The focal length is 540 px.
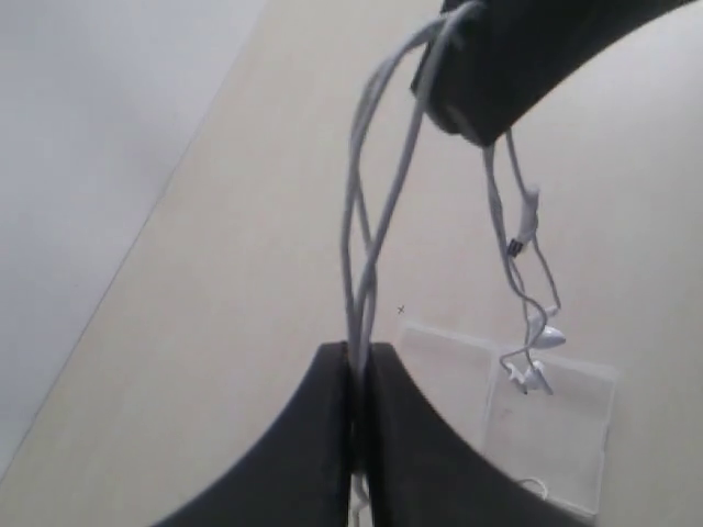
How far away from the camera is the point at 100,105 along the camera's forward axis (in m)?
0.634

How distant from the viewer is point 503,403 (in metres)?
0.465

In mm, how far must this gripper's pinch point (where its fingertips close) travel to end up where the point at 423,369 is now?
398

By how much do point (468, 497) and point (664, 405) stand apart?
43.9 cm

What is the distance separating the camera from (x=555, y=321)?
18.95 inches

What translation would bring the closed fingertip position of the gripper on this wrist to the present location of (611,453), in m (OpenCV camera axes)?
(0.200, 0.134, 0.302)

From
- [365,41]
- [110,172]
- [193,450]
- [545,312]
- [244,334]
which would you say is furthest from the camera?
[365,41]

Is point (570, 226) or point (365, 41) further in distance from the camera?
point (365, 41)

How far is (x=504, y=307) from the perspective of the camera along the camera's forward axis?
1.648 ft

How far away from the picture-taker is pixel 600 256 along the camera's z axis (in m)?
0.494

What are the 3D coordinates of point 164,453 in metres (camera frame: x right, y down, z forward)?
(-0.189, 0.219, 0.557)

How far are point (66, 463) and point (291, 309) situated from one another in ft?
0.973

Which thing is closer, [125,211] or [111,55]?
[111,55]

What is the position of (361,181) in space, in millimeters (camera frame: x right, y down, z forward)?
(15, -67, 630)

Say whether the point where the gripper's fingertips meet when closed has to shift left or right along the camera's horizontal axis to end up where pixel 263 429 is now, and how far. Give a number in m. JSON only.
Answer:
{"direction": "left", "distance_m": 0.086}

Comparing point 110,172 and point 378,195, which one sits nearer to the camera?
point 378,195

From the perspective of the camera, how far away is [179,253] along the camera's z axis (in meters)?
0.678

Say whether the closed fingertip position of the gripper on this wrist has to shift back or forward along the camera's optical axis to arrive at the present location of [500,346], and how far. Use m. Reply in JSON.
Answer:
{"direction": "forward", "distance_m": 0.368}

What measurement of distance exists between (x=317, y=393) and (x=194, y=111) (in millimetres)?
737

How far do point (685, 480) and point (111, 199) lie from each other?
2.113 ft

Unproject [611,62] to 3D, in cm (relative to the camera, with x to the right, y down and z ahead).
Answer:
(28.1, -19.0, 58.6)

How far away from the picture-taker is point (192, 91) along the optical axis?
758mm

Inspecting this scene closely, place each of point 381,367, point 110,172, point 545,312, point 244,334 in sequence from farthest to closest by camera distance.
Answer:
1. point 110,172
2. point 244,334
3. point 545,312
4. point 381,367

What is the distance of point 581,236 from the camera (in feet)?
1.668

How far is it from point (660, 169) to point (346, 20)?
18.31 inches

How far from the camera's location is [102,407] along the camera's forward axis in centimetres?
60.9

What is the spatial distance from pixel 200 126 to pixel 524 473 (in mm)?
602
